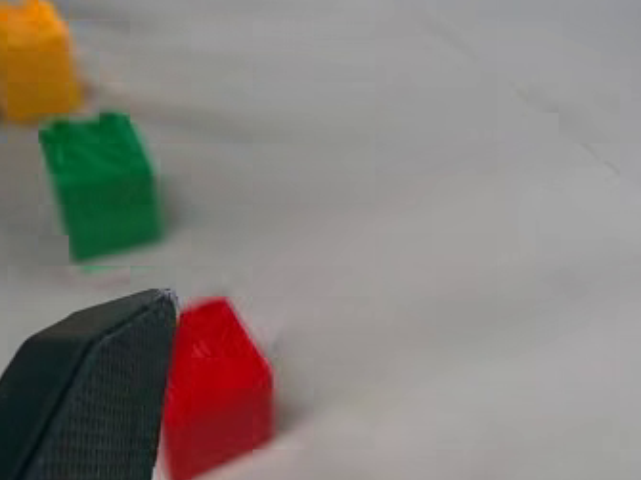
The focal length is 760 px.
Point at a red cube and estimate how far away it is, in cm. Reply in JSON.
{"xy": [215, 387], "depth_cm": 18.1}
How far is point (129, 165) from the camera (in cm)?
23.6
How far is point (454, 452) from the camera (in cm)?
21.8
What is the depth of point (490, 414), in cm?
22.8
